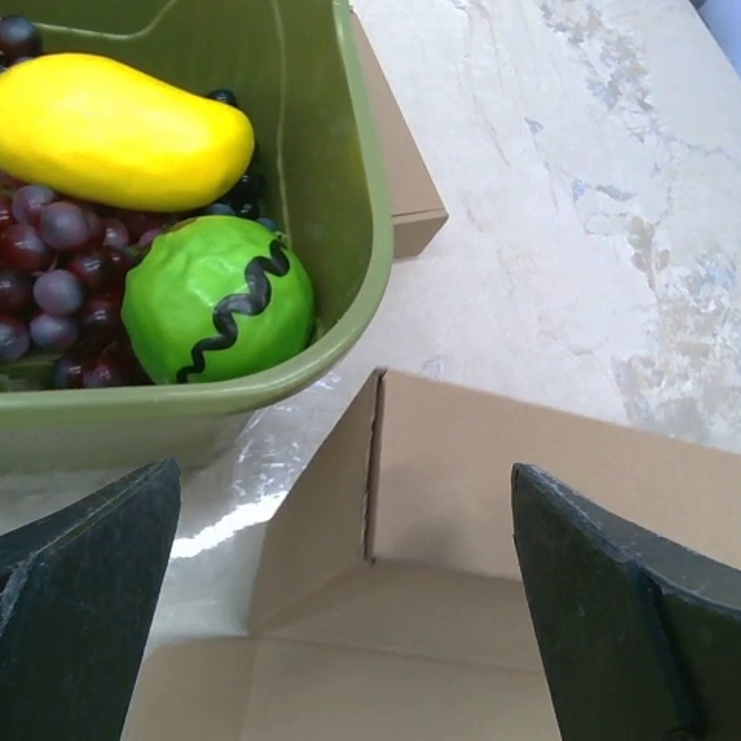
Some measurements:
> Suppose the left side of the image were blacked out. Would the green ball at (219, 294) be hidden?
Yes.
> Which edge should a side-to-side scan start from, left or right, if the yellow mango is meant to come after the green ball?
Right.
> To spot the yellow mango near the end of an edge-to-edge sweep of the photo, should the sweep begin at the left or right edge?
Right.
